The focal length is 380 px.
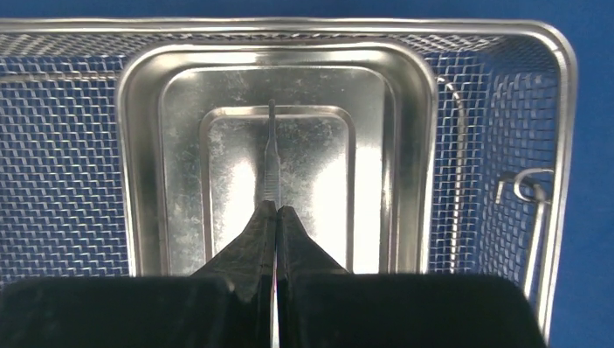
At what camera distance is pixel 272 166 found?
0.227 metres

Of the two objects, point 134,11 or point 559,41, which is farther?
point 134,11

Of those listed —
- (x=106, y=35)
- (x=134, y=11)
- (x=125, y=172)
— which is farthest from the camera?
(x=134, y=11)

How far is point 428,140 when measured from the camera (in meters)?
0.211

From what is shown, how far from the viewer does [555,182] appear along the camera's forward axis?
0.595 ft

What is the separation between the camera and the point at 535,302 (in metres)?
0.195

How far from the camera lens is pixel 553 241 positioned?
0.186m

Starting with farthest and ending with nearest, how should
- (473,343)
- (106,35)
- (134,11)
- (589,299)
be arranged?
(589,299), (134,11), (106,35), (473,343)

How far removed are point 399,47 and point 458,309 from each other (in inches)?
7.17

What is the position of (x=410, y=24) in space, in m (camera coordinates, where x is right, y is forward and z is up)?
(0.045, 0.166, 0.065)

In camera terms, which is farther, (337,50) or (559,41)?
(337,50)

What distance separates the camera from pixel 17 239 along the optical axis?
0.763 ft

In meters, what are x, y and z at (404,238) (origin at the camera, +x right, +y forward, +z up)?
(0.060, 0.237, -0.039)

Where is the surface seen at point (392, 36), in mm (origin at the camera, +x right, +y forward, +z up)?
(42, 186, 67)

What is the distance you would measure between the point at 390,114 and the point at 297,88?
58 millimetres

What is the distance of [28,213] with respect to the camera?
231 millimetres

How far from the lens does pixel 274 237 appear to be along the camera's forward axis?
0.107 metres

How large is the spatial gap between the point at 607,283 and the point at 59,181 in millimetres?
369

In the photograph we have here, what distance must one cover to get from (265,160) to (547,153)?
0.146 meters

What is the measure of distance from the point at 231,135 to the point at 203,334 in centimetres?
19.7

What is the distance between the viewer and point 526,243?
19.5 cm

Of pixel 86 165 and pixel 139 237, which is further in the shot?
pixel 86 165

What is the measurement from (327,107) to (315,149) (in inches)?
1.02
